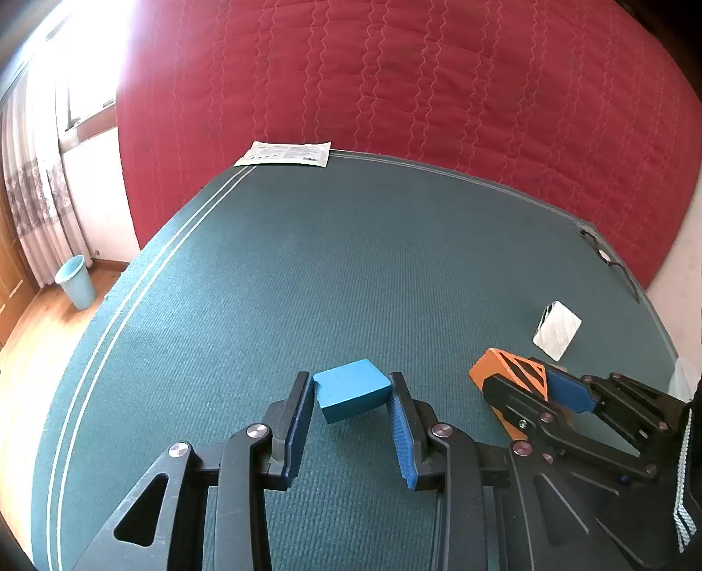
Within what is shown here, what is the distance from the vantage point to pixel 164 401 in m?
0.120

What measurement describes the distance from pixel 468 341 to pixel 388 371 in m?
0.064

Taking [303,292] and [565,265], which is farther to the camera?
[565,265]

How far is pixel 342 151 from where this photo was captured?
422 mm

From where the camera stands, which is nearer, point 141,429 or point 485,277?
point 141,429

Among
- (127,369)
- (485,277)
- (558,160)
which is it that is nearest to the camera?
(127,369)

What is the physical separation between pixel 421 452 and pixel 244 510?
52mm

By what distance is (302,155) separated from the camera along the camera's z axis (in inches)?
14.57

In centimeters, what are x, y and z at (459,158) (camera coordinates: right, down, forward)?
(20.0, -28.1, 42.5)

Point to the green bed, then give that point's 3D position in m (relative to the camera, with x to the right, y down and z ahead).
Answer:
(351, 272), at (-0.001, -0.027, 0.206)

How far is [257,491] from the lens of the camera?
5.5 cm

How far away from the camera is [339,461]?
11.6cm

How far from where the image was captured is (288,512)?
0.096 meters

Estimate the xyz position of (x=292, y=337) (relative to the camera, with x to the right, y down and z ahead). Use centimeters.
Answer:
(-3.6, 1.8, 16.1)

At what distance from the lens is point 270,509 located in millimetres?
95

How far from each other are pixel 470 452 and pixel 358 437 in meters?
0.070

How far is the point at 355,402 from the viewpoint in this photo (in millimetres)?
106

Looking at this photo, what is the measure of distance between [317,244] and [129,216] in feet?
2.480

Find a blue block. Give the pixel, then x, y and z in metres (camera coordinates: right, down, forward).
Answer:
(351, 389), at (0.000, 0.033, 0.109)
